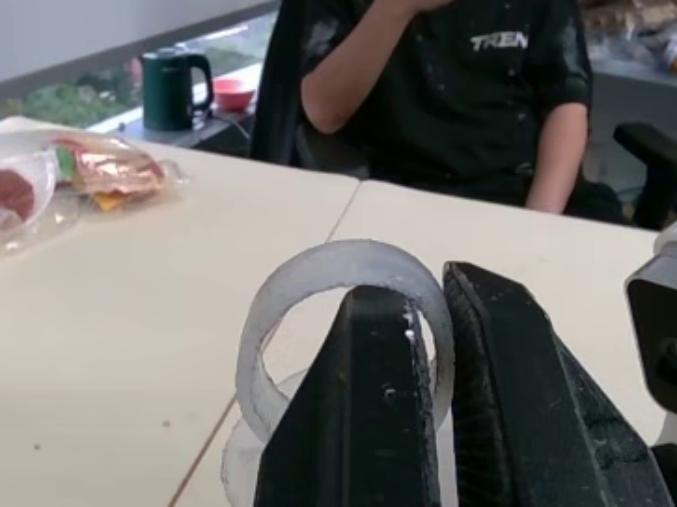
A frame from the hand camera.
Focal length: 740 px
Q: In three-dimensional space, how far apart are the spot at 523,148 and the spot at 664,64?
A: Estimated: 52.1cm.
Q: Which one is farther, camera-wise: the spot at 523,148 or the spot at 58,163?
A: The spot at 523,148 lies farther out.
Q: How far away from the viewer does the spot at 664,64 sit?
A: Roughly 141.4cm from the viewpoint.
Q: Can you tell if the spot at 157,466 is closer to the camera than the spot at 340,8? Write 1 for yes and 0 for no.
A: 1
Q: What is the distance between the camera and the spot at 364,6?
A: Estimated at 108.9cm.
Q: depth of the spot at 569,40
A: Its depth is about 112.2cm.
Q: The spot at 364,6 from the spot at 58,163, distance?
A: I'd say 61.5cm.
